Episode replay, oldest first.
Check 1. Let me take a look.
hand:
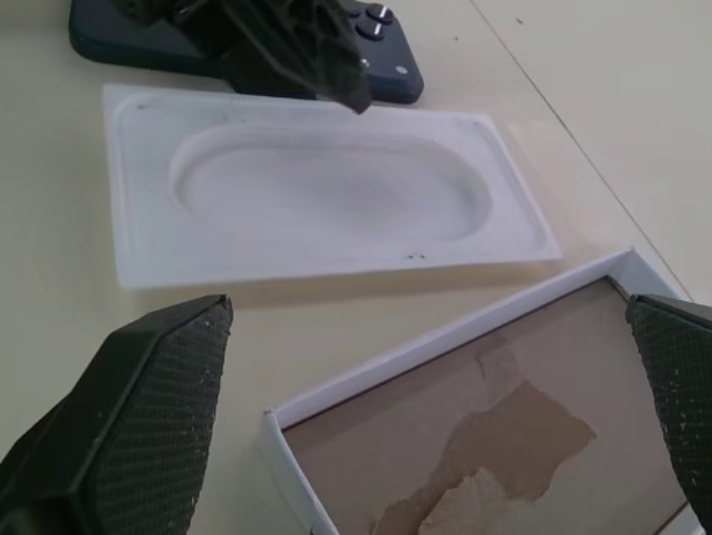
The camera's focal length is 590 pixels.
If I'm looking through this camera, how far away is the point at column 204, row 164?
Looks like 23.4 centimeters.
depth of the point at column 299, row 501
15.7 centimeters.
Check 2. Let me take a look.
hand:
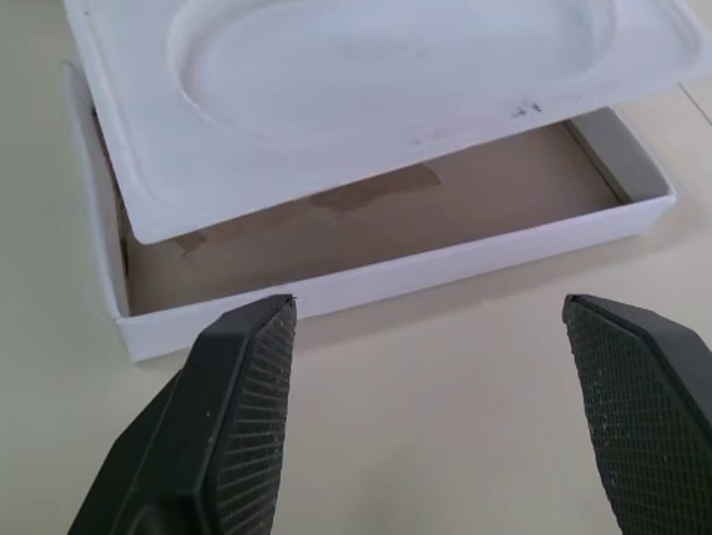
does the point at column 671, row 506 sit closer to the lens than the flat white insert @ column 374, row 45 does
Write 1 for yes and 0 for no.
1
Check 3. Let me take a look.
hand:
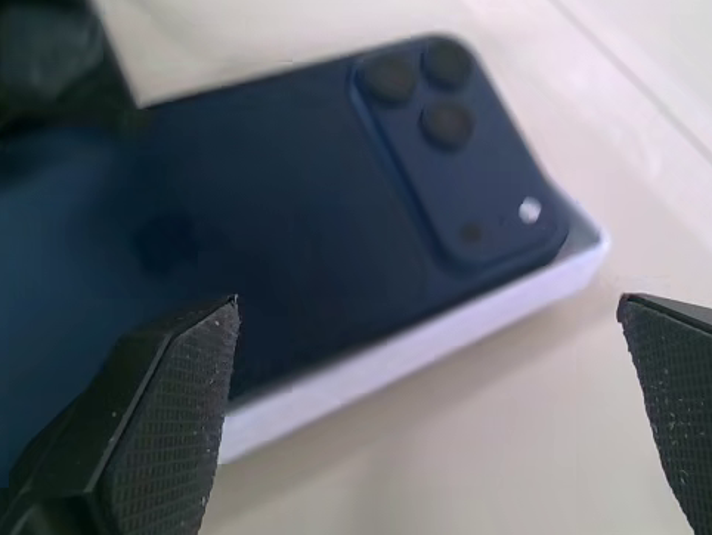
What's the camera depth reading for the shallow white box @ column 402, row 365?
It's about 15.1 centimeters away.
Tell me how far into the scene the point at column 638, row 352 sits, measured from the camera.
The point at column 638, row 352 sits about 9.3 centimeters away.
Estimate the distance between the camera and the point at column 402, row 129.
It's 16.8 centimeters away.
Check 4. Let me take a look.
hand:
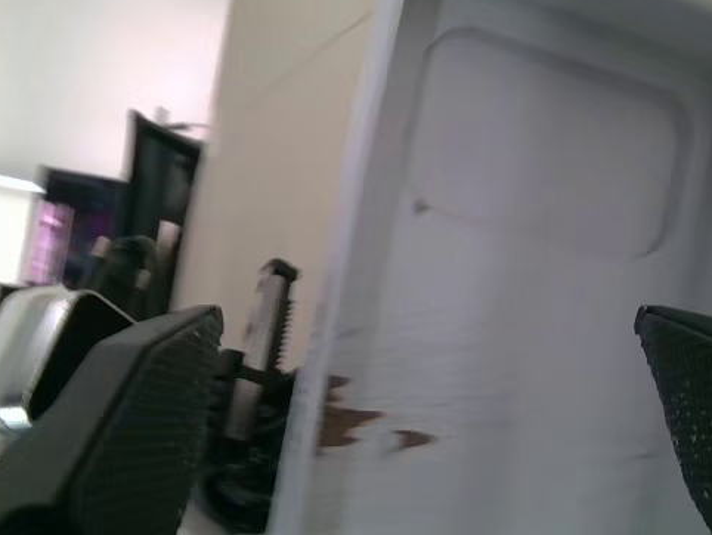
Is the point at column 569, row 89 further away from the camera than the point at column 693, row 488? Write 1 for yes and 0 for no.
1
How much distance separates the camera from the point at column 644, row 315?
Its depth is about 9.9 centimeters.
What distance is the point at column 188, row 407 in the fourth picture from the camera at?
Roughly 8.1 centimeters.
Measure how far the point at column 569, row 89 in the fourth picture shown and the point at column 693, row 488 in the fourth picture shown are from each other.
About 10.8 centimeters, straight-line.
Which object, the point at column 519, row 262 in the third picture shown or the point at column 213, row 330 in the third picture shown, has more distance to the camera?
the point at column 519, row 262 in the third picture shown
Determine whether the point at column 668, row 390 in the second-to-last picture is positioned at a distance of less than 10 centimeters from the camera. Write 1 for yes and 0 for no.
1
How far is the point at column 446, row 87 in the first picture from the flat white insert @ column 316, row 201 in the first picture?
My estimate is 13.5 centimeters.
